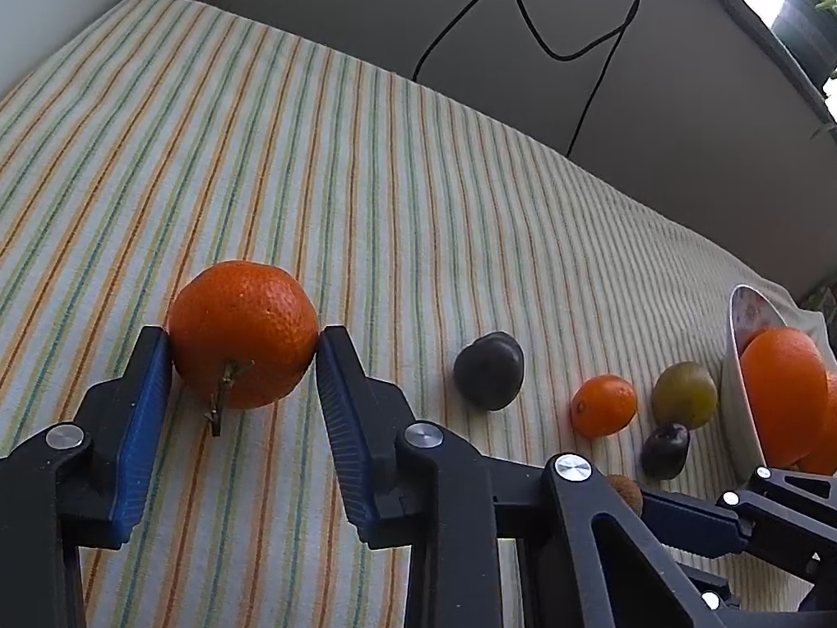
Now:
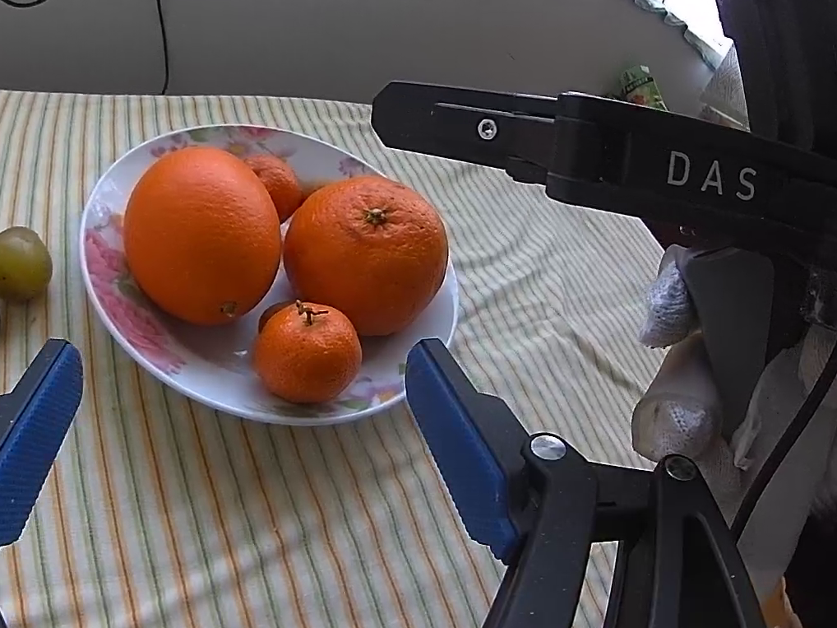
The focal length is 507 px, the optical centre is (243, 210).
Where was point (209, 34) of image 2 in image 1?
[620, 134]
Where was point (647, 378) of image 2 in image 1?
out of view
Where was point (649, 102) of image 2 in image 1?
out of view
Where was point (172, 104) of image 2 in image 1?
[676, 232]
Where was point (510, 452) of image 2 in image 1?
on the gripper
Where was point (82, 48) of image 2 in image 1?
[519, 102]
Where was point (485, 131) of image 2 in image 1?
moved
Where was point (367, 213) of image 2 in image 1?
out of view
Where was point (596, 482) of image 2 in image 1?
on the gripper
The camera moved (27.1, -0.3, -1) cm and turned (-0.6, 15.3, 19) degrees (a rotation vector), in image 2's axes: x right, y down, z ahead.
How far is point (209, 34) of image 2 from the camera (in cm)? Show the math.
Same point in image 1: (620, 134)
Lens distortion: too large to triangulate
Estimated depth ~ 52.6 cm
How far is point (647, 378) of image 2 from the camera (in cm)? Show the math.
Same point in image 1: out of view, so can't triangulate
Estimated depth ~ 23.8 cm
